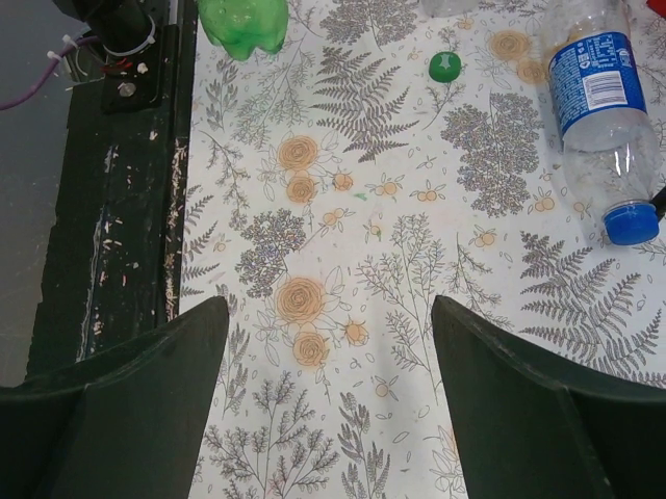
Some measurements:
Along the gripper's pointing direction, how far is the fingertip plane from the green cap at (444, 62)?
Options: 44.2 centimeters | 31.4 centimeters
31.4 centimeters
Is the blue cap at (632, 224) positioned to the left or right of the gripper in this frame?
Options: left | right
right
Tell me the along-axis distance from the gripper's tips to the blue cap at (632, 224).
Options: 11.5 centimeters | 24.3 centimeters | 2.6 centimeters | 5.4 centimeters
11.5 centimeters
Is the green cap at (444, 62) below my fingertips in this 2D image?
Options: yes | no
no
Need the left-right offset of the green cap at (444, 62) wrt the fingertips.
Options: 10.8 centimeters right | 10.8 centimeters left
10.8 centimeters right
